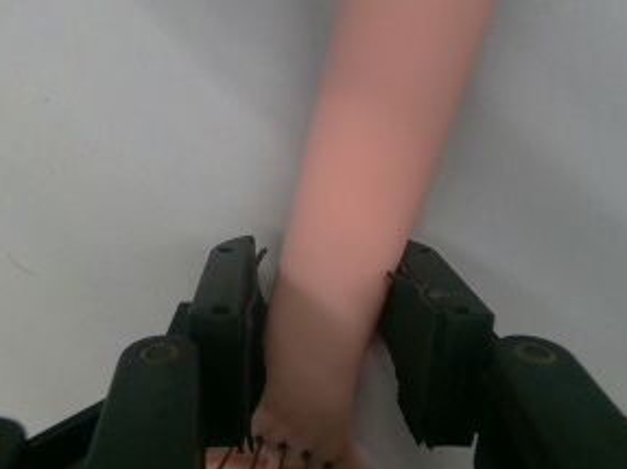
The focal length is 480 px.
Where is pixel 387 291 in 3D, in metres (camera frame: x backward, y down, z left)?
(-0.084, 0.010, -0.013)

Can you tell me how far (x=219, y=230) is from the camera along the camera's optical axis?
0.377 feet

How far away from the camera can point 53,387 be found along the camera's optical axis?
11.7cm

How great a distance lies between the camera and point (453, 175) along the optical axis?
11.2 centimetres

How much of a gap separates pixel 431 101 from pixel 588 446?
0.050 metres

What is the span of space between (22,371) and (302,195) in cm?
9.3

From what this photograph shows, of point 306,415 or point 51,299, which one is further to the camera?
point 51,299

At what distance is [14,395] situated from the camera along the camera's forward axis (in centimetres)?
11.7

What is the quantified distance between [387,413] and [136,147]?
0.089 m

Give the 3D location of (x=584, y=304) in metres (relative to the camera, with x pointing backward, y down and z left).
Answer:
(-0.111, 0.016, -0.061)

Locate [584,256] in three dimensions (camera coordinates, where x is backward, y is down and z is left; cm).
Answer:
(-11.1, 0.5, -6.1)

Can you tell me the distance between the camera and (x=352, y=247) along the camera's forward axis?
7.7 centimetres

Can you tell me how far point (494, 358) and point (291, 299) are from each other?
0.107 feet

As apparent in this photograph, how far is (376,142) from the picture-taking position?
0.074 m

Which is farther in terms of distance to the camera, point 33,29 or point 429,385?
point 33,29

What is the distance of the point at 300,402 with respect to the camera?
85 millimetres

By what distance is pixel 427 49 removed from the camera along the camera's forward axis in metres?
0.072

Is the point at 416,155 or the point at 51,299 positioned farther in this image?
the point at 51,299

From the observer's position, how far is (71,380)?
4.59 inches

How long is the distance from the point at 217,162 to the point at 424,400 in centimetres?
7.2

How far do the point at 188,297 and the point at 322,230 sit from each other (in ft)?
0.171
